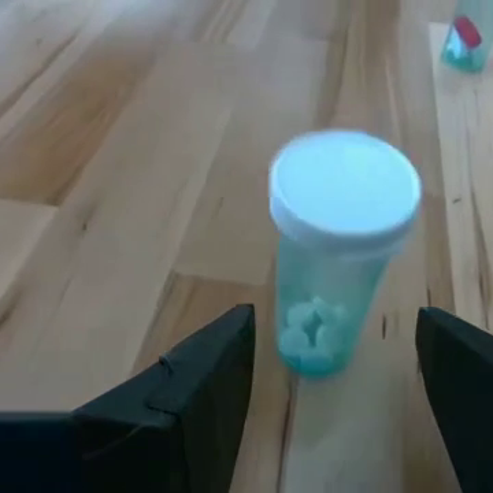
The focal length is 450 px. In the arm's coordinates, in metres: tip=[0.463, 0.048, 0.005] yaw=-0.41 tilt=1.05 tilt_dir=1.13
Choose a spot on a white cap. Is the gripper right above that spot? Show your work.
White cap: pixel (345, 180)
Spot straight below the gripper: (345, 327)
Gap right in the image ≈ -0.005 m
Gap up in the image ≈ 0.002 m
Image right, in the arm's axes = (cos(yaw), sin(yaw)) = (cos(-0.41), sin(-0.41)) = (0.917, -0.399)
Image up, in the arm's axes = (-sin(yaw), cos(yaw)) = (0.399, 0.917)
Move = gap right × image right + gap up × image up = -0.005 × (0.917, -0.399) + 0.002 × (0.399, 0.917) = (-0.004, 0.004) m
Target = tip + move = (0.463, 0.048) + (-0.004, 0.004) = (0.459, 0.052) m
Distance to move = √((-0.004)² + 0.004²) = 0.006 m
Lined up (within 0.02 m)? 0.006 < 0.02, so yes
